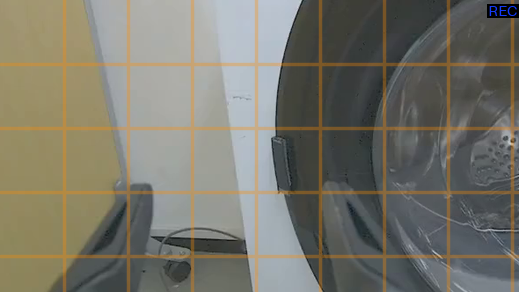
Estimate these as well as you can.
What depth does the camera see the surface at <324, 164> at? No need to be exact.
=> 17 inches.
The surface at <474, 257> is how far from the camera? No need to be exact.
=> 19 inches.
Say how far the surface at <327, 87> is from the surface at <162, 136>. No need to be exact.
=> 32 inches.
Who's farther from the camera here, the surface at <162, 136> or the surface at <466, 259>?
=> The surface at <162, 136>.
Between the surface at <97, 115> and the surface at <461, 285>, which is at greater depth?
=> The surface at <97, 115>.
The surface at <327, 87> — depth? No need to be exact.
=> 16 inches.
